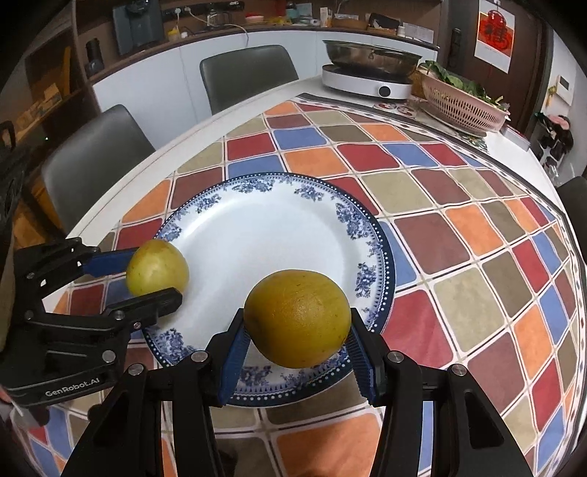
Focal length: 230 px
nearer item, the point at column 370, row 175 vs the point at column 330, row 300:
the point at column 330, row 300
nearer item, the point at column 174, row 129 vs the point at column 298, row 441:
the point at column 298, row 441
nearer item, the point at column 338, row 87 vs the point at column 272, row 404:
the point at column 272, row 404
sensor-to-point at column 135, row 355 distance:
13.7 cm
